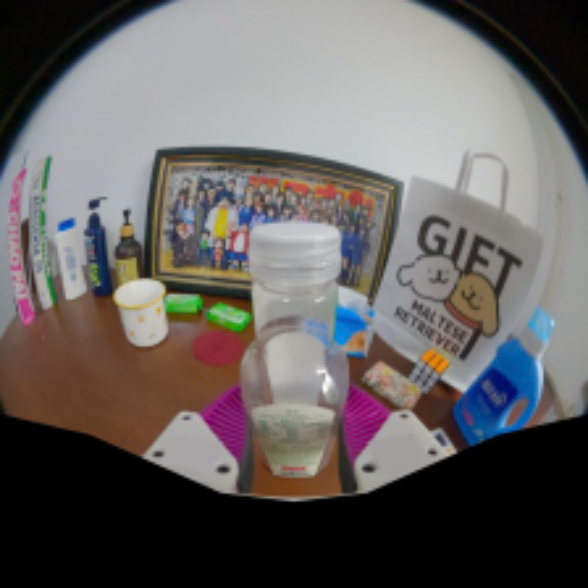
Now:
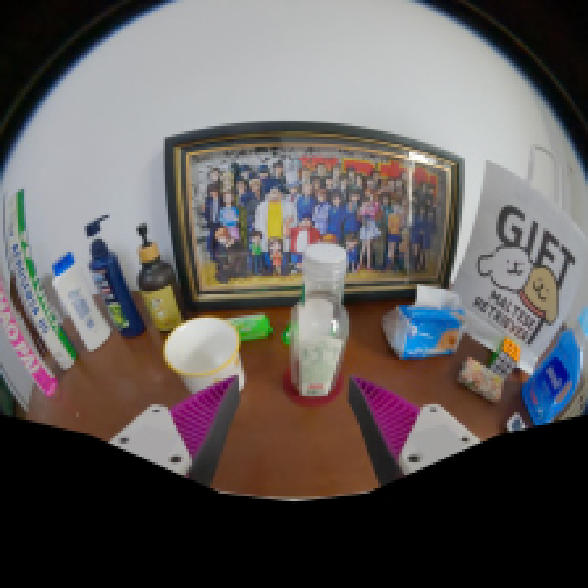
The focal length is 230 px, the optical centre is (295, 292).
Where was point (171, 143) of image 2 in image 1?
[160, 154]
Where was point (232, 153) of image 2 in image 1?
[201, 168]
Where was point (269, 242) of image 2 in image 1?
[214, 240]
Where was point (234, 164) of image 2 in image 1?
[201, 176]
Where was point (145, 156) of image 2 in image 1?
[143, 160]
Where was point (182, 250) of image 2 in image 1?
[151, 237]
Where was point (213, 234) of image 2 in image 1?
[175, 228]
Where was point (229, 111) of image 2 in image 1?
[207, 135]
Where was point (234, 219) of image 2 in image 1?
[192, 218]
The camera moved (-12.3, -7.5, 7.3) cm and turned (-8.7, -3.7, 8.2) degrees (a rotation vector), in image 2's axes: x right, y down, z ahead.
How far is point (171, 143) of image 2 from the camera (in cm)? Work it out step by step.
Same point in image 1: (160, 154)
Lens distortion: too large to triangulate
Estimated depth ~ 27.6 cm
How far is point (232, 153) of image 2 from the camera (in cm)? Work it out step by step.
Same point in image 1: (201, 168)
Lens distortion: too large to triangulate
Estimated depth ~ 32.8 cm
